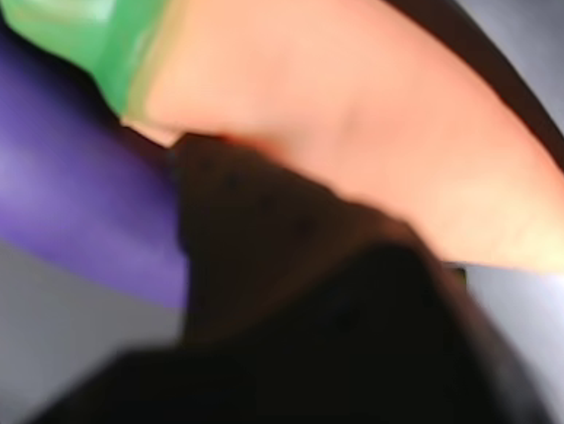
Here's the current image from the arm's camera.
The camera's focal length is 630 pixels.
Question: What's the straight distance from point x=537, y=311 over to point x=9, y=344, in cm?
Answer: 17.3 cm

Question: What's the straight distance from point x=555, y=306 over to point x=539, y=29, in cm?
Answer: 8.0 cm

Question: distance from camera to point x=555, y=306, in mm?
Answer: 159 mm

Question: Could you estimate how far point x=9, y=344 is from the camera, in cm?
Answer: 20.2 cm

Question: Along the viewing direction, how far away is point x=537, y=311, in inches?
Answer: 6.4 in

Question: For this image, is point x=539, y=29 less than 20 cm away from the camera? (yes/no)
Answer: Yes

